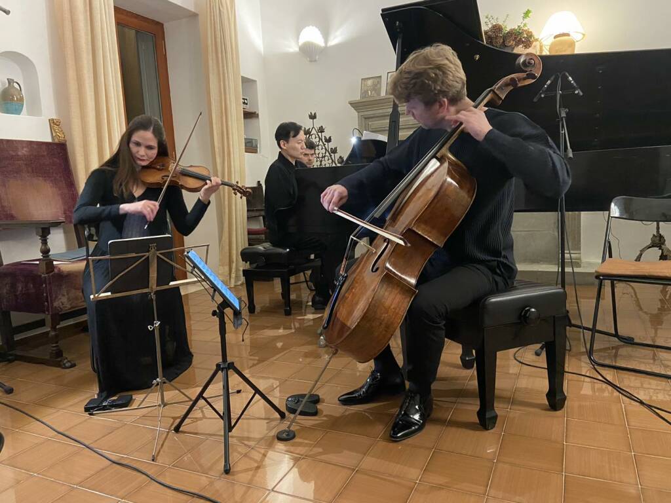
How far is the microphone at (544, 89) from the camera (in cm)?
261.7
